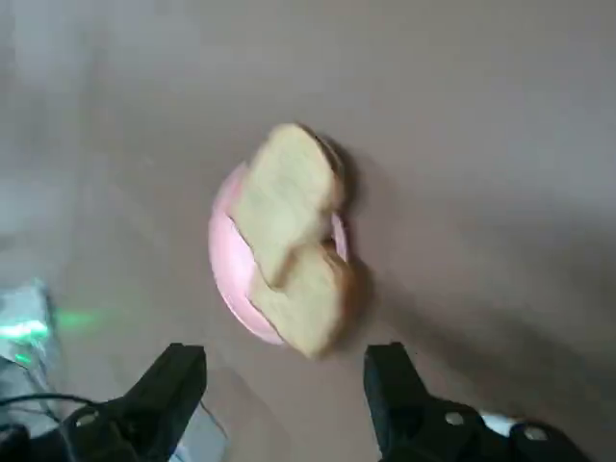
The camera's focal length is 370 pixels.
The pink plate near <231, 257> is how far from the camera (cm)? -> 46.4 cm
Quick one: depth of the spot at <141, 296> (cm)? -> 65.6 cm
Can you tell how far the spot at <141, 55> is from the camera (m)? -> 0.615 m
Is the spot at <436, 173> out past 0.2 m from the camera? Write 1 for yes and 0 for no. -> 1
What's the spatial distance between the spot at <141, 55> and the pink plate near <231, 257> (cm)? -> 40.5 cm
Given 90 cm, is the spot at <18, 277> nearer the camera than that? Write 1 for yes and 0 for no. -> 0
